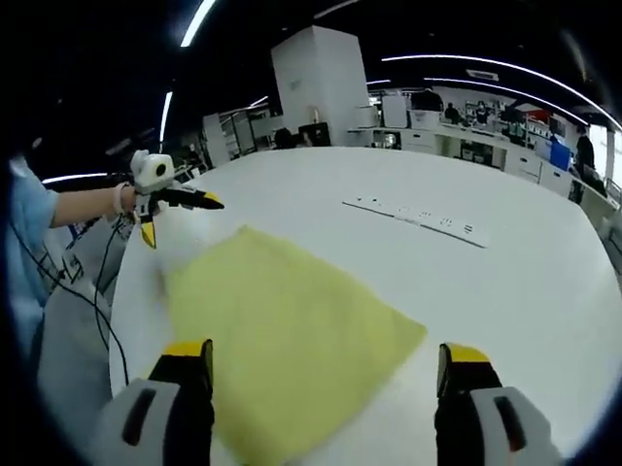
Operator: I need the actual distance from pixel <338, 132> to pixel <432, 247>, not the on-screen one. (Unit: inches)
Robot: 98.1 in.
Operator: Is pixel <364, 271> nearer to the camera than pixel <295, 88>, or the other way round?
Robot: Pixel <364, 271>.
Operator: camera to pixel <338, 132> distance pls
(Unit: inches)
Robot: 90.3 in.
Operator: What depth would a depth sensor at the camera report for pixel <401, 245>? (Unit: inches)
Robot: 11.1 in.
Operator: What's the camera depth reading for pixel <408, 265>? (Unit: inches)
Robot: 9.7 in.
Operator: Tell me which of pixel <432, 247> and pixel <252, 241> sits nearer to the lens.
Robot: Pixel <432, 247>.
